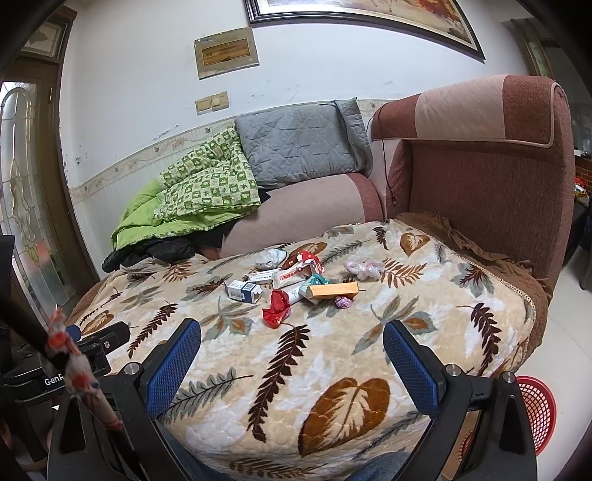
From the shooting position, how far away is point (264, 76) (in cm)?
88.8

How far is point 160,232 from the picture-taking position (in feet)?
2.578

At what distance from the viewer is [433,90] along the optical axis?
55.0 cm

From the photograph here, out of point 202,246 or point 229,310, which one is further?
point 202,246

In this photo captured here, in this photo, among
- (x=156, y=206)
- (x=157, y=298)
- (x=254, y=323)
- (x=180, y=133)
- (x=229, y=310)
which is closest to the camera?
(x=254, y=323)

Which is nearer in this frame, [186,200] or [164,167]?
[186,200]

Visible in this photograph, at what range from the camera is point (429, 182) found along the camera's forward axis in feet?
2.498

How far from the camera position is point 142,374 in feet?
0.219

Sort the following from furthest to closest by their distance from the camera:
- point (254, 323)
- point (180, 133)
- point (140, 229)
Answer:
point (180, 133) → point (140, 229) → point (254, 323)

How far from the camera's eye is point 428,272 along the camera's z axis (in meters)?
0.495

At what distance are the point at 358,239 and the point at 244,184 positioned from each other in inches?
18.52

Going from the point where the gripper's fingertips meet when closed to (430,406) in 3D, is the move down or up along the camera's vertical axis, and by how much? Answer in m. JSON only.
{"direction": "down", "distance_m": 0.019}

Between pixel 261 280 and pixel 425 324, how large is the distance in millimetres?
426

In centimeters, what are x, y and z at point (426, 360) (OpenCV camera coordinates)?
(5.6, 4.4, 7.5)

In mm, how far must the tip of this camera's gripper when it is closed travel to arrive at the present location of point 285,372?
256

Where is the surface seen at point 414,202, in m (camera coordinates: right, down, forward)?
(0.543, -0.237, 0.892)

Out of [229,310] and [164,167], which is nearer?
[229,310]

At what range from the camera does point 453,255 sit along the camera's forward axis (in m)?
0.524

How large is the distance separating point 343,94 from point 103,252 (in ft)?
5.629

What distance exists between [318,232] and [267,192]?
10.87 inches

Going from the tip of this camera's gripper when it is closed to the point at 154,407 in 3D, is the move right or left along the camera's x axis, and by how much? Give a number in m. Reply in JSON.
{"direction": "left", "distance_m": 0.054}

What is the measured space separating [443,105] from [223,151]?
0.931m

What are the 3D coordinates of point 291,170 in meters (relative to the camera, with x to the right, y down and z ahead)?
(-0.003, -0.368, 0.928)

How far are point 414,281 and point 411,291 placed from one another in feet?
0.147

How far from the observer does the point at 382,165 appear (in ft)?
2.943

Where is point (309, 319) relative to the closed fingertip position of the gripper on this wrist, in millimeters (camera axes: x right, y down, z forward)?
(34, 92, 324)

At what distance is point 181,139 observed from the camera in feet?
3.130
